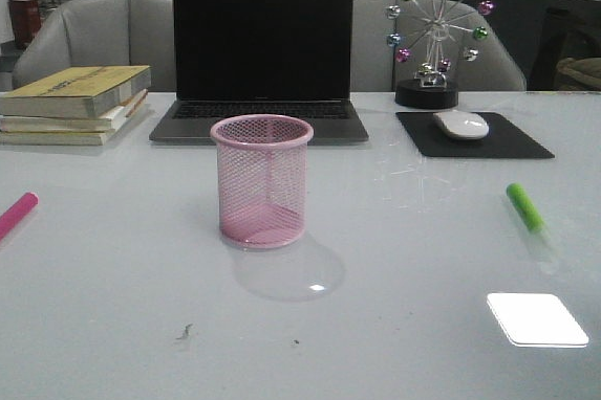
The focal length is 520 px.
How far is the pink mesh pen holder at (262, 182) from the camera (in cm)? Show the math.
True span ≈ 13.0 cm
Opposite edges: (262, 114), (262, 249)
Span in pixels = 249 - 114 = 135 px
Depth = focal length * true span / span in pixels = 520 * 13.0 / 135 = 50.1 cm
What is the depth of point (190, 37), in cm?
87.6
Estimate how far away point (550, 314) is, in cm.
37.3
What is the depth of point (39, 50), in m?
1.166
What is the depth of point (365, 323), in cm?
36.8
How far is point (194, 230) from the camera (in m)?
0.496
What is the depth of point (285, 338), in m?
0.353
